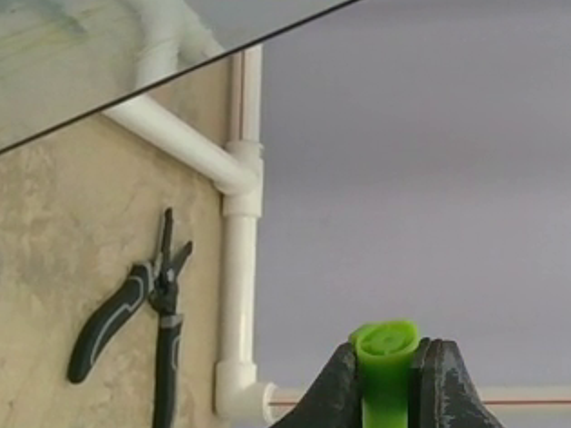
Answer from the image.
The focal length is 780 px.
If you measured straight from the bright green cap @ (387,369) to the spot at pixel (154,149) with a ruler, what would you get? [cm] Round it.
48 cm
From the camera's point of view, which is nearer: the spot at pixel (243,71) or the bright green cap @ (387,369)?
the bright green cap @ (387,369)
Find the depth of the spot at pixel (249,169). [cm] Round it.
69 cm
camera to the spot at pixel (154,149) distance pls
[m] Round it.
0.59 m
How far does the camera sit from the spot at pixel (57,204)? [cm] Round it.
47 cm
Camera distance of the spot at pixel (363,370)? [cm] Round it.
13 cm
